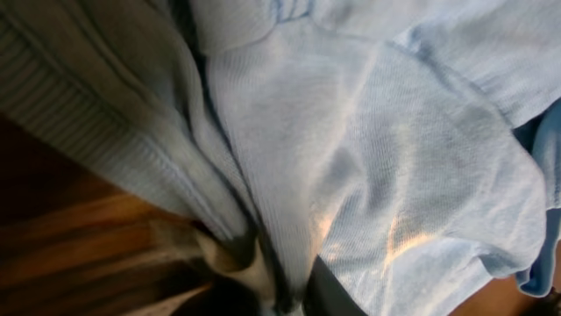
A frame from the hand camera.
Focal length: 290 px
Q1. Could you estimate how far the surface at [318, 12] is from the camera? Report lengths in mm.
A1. 72

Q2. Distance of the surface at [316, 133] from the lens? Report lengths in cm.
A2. 8.2

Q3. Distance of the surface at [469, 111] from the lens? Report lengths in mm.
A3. 108

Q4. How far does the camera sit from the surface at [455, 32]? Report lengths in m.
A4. 0.097

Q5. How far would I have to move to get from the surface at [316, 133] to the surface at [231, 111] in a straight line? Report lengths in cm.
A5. 2.6

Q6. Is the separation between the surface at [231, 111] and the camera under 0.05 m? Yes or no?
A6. No.

